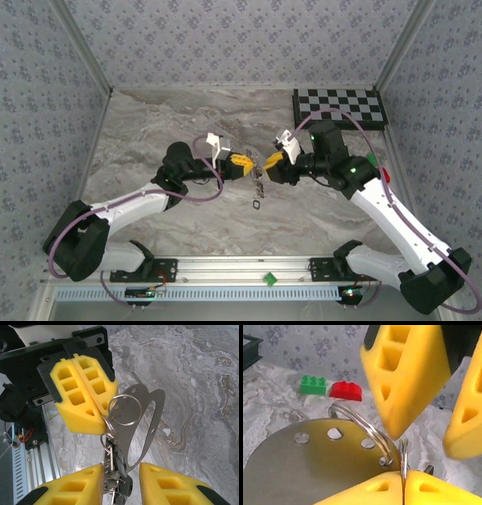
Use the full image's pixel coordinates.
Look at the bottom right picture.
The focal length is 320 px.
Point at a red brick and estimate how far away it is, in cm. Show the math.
Location: (346, 390)
Opposite edges: (332, 388), (361, 392)
Size in pixels = √((361 - 332)² + (392 - 388)²) = 29 px
Actual size ≈ 5.7 cm
Distance from the camera = focal length · actual size / size in pixels = 320 · 5.7 / 29 = 62.9 cm
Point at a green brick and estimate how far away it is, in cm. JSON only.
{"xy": [315, 385], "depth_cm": 60.3}
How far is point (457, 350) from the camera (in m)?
0.179
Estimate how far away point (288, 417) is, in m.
0.526
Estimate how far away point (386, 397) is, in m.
0.131
